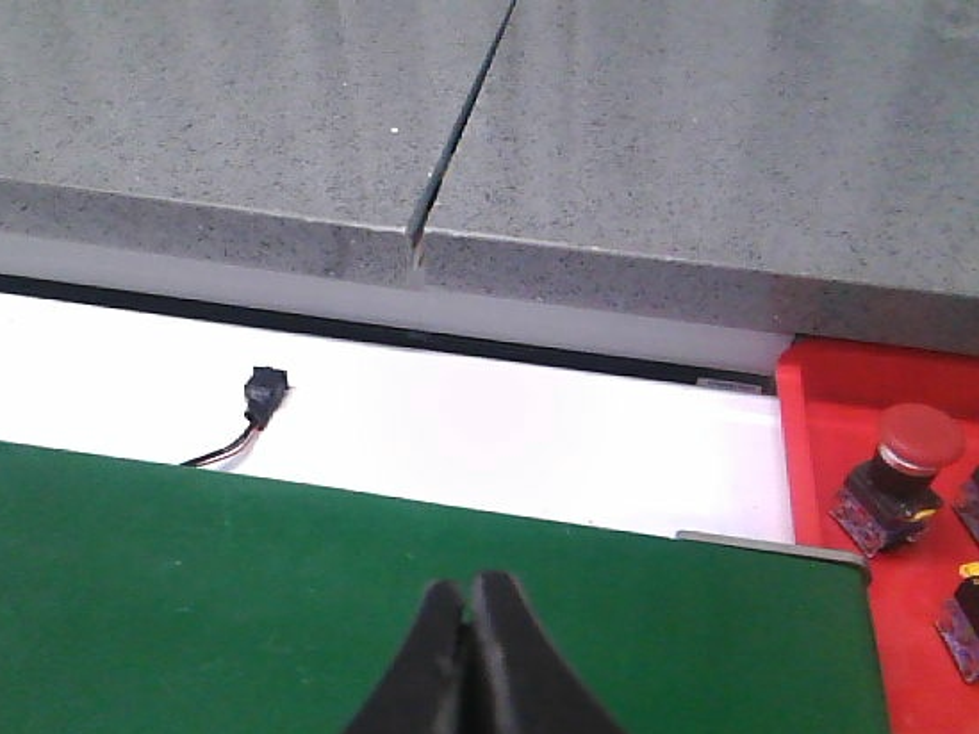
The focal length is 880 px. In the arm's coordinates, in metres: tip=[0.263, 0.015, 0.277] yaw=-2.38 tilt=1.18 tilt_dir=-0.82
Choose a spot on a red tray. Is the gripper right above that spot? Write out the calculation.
Red tray: at (956, 729)
Spot straight below the gripper: below the image
Offset right in the image ≈ 0.212 m
Offset up in the image ≈ 0.121 m
Image right, in the arm's axes = (cos(yaw), sin(yaw)) = (cos(-2.38), sin(-2.38)) = (-0.724, -0.690)
Image up, in the arm's axes = (-sin(yaw), cos(yaw)) = (0.690, -0.724)
Move = offset right · image right + offset up · image up = 0.212 · (-0.724, -0.690) + 0.121 · (0.690, -0.724) = (-0.070, -0.234) m
Target = tip + move = (0.263, 0.015) + (-0.070, -0.234) = (0.193, -0.219) m
Length of the move = √((-0.070)² + (-0.234)²) = 0.244 m
Lined up (within 0.02 m)? 0.244 ≥ 0.02, so no
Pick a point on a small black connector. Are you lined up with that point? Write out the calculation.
Small black connector: at (266, 387)
Spot straight below the gripper: below the image
Offset right in the image ≈ -0.115 m
Offset up in the image ≈ 0.320 m
Image right, in the arm's axes = (cos(yaw), sin(yaw)) = (cos(-2.38), sin(-2.38)) = (-0.724, -0.690)
Image up, in the arm's axes = (-sin(yaw), cos(yaw)) = (0.690, -0.724)
Move = offset right · image right + offset up · image up = -0.115 · (-0.724, -0.690) + 0.320 · (0.690, -0.724) = (0.304, -0.152) m
Target = tip + move = (0.263, 0.015) + (0.304, -0.152) = (0.567, -0.137) m
Length of the move = √(0.304² + (-0.152)²) = 0.340 m
Lined up (within 0.02 m)? 0.340 ≥ 0.02, so no
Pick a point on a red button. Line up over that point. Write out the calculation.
Red button: at (921, 435)
Spot straight below the gripper: below the image
Offset right in the image ≈ 0.206 m
Offset up in the image ≈ 0.220 m
Image right, in the arm's axes = (cos(yaw), sin(yaw)) = (cos(-2.38), sin(-2.38)) = (-0.724, -0.690)
Image up, in the arm's axes = (-sin(yaw), cos(yaw)) = (0.690, -0.724)
Move = offset right · image right + offset up · image up = 0.206 · (-0.724, -0.690) + 0.220 · (0.690, -0.724) = (0.003, -0.301) m
Target = tip + move = (0.263, 0.015) + (0.003, -0.301) = (0.266, -0.286) m
Length of the move = √(0.003² + (-0.301)²) = 0.301 m
Lined up to begin with (within 0.02 m)? 0.301 ≥ 0.02, so no
